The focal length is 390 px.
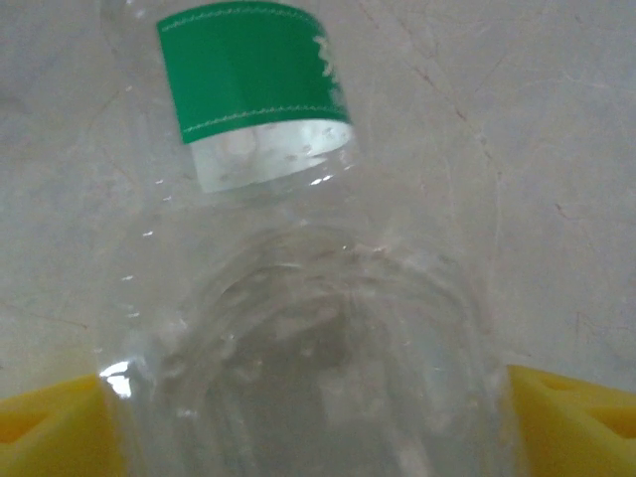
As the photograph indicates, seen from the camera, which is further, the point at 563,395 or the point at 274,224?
the point at 274,224

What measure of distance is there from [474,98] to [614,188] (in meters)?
0.06

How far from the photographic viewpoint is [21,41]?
9.2 cm

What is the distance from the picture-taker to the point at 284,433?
10.1cm

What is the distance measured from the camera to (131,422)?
0.09 meters

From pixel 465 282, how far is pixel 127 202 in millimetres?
95

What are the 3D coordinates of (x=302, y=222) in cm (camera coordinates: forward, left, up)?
(10.3, 0.3, 0.5)

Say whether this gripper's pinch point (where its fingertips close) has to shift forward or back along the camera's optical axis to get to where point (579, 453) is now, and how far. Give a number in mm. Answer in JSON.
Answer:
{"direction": "back", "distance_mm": 29}

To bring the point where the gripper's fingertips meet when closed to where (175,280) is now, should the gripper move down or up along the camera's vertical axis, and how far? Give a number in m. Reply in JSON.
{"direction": "up", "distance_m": 0.025}

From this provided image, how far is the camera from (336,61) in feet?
0.35

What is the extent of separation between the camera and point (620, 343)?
0.411 ft

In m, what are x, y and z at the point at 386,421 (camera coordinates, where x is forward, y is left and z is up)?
(0.107, -0.020, -0.050)

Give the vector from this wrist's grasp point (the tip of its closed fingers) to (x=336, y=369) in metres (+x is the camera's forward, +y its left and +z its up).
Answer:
(0.011, -0.006, 0.001)

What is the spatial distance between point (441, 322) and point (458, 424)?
0.098 feet

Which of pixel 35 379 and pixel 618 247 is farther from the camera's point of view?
pixel 618 247

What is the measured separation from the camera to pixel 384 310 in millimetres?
108

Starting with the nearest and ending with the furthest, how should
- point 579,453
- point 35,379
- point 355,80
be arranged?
1. point 579,453
2. point 35,379
3. point 355,80

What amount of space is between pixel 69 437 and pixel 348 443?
67 millimetres

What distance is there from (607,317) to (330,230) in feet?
0.32

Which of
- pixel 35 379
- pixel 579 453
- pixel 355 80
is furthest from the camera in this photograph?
pixel 355 80

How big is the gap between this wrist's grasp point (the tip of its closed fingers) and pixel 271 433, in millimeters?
20

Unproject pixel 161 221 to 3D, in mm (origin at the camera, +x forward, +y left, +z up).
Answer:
(96, 37, 5)

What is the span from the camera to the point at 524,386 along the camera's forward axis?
0.08 m

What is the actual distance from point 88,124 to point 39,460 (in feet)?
0.24

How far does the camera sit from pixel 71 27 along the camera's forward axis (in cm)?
9.4

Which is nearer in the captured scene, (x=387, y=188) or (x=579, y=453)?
(x=579, y=453)

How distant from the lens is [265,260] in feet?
0.33
